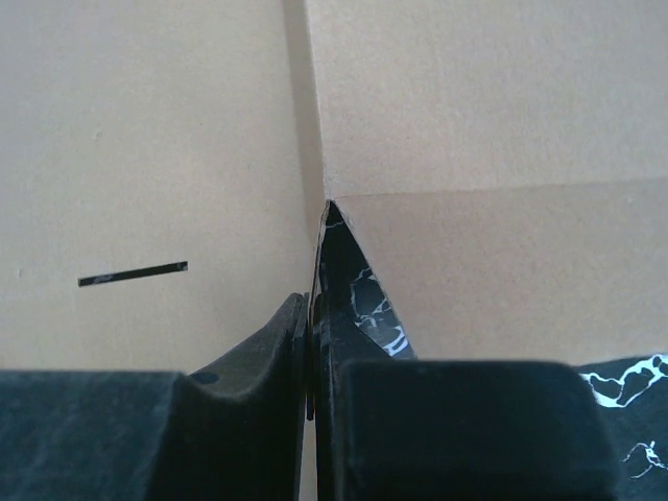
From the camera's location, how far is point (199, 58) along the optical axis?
0.240 meters

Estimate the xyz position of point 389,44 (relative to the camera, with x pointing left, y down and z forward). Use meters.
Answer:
(-0.031, -0.118, 0.229)

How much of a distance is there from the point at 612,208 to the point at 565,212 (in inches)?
1.08

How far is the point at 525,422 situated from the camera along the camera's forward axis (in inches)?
1.39

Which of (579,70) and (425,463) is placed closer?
(425,463)

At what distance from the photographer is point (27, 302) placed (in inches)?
9.41

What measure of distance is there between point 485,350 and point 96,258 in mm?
232

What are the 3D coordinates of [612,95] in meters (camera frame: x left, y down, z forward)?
(-0.156, -0.089, 0.228)

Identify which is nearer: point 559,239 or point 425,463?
point 425,463

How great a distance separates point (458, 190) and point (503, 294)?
0.064m

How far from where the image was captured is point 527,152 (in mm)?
228

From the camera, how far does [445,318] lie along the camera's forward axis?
224 mm

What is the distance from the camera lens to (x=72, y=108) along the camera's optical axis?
0.244 metres

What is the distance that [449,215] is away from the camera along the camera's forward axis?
0.226 metres

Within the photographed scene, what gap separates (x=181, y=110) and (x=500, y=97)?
18.4 cm

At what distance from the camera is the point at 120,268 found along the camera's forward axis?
9.47 inches

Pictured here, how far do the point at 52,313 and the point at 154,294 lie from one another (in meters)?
0.062

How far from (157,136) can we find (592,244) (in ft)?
0.853

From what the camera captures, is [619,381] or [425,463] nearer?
[425,463]

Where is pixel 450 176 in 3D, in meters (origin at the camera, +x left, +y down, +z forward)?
(-0.064, -0.043, 0.227)

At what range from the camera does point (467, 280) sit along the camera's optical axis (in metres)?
0.227
